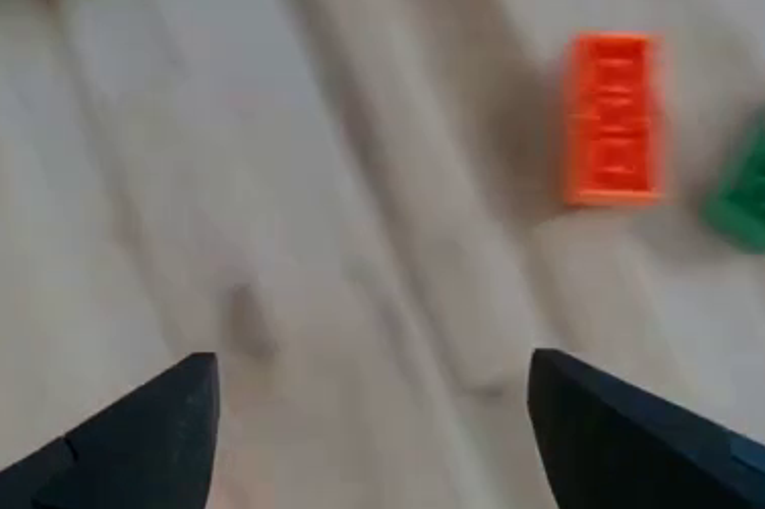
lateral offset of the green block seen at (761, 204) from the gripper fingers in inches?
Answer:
Right 6.2 inches.
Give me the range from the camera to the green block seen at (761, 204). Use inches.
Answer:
9.7 inches.
